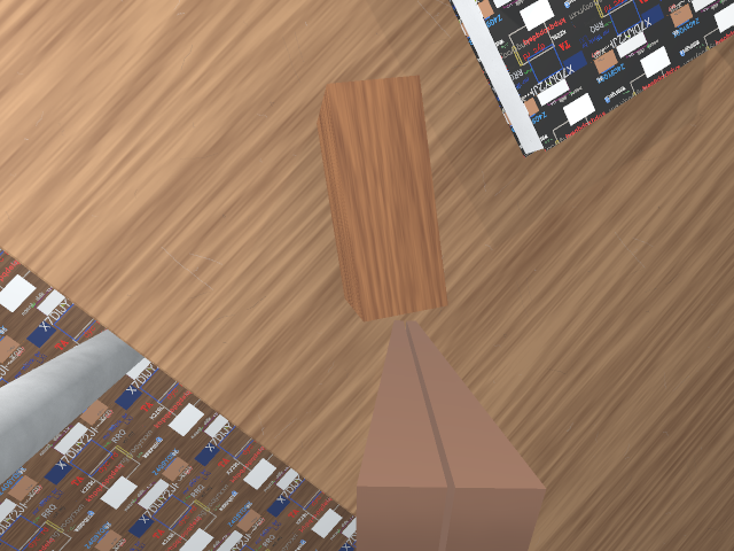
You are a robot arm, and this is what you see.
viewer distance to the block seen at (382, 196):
0.196 m
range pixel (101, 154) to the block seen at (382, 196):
0.168 m
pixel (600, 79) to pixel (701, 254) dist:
0.168 m
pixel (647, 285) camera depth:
0.314 m
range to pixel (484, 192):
0.281 m
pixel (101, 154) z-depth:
0.235 m
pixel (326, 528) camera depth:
1.035 m
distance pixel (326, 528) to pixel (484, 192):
1.045 m
